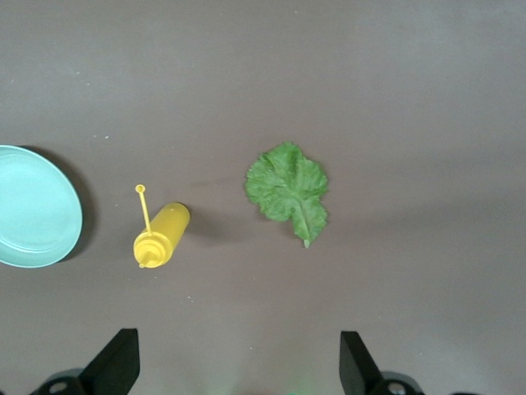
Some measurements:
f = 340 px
Q1. Give the along-axis distance from the fingertip plane to the lettuce leaf.
A1. 37.3 centimeters

Q2. Under 10 centimeters from my fingertips to the yellow squeeze bottle? Write 1 for yes and 0 for no.
A2. 0

Q3. tell me up or down in the wrist image to point at the lettuce leaf
A3. up

